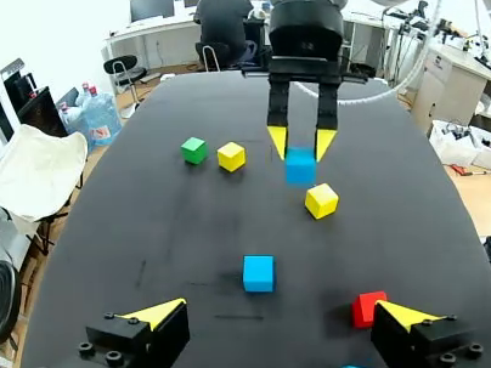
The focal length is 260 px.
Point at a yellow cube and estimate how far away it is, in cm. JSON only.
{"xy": [320, 198], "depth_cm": 32.3}
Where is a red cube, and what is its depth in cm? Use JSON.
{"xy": [366, 301], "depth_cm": 23.8}
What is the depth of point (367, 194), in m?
0.37
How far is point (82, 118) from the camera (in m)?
1.39
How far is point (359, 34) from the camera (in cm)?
224.4
